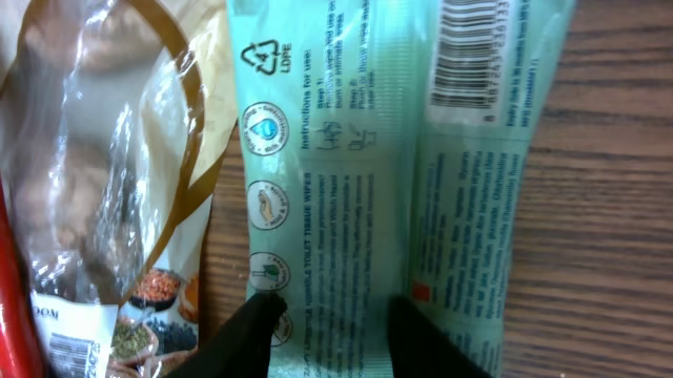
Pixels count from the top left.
Find the depth of pixel (232, 122). Roughly is fine.
115 mm
what's the real distance pixel (618, 211) to pixel (53, 206)
Roughly is fine.
165 mm
Camera distance of pixel (93, 256)? Roughly is fine.
103 mm
Need to know if pixel (164, 315) is further from the camera than pixel (348, 212). (Y/N)
Y
Say the depth of pixel (53, 206). Roughly is fine.
102 mm
